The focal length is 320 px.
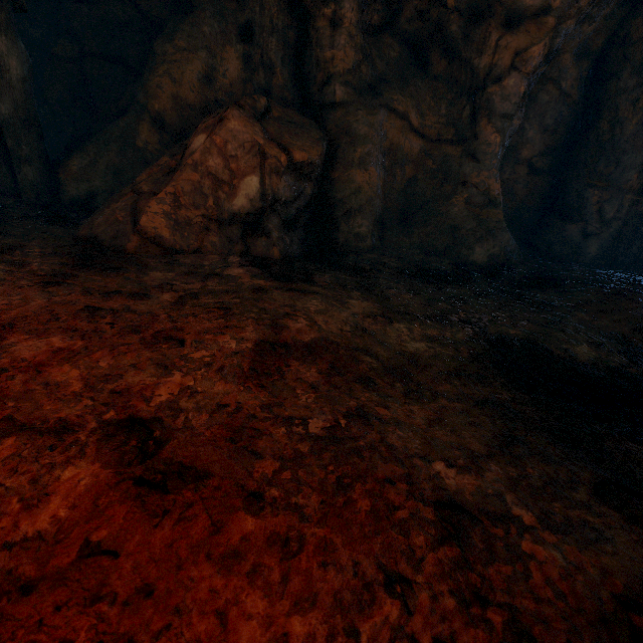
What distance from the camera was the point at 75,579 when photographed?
0.77 metres

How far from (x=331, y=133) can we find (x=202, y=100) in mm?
1597

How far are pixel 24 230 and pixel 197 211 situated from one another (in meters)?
1.65

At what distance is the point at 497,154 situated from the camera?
4.16m

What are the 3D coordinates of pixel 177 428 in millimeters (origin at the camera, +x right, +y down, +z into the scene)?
(-528, 392, 1178)

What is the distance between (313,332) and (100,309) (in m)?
1.25

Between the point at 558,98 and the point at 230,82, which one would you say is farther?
the point at 558,98

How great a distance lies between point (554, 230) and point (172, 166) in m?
5.70

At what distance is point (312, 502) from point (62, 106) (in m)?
6.54

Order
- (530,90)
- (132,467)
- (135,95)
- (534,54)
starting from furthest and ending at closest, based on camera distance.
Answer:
(530,90) → (135,95) → (534,54) → (132,467)

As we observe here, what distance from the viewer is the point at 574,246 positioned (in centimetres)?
523

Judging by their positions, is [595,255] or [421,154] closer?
[421,154]

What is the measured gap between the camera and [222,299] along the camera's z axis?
212cm

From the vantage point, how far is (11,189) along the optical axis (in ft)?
12.6

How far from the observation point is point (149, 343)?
1.59m

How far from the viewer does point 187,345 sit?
1611 millimetres

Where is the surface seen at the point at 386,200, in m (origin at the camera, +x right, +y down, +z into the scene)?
(0.86, -1.61, 4.27)

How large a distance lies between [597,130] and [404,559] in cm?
638

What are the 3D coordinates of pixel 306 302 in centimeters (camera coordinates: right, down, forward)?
(-10, -13, 218)

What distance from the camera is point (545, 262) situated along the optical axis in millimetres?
4824

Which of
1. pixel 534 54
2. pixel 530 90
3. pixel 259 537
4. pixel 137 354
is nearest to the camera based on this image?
pixel 259 537

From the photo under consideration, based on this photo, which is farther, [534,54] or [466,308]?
[534,54]

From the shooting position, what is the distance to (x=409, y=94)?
4.23m
